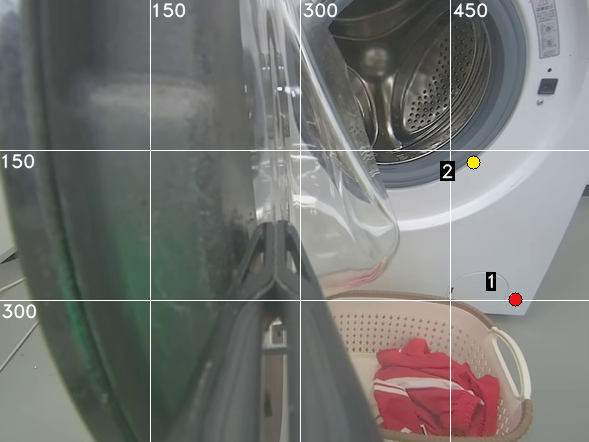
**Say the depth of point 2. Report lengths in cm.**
54.4

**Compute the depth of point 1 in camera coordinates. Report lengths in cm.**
66.8

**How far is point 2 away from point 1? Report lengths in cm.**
32.5

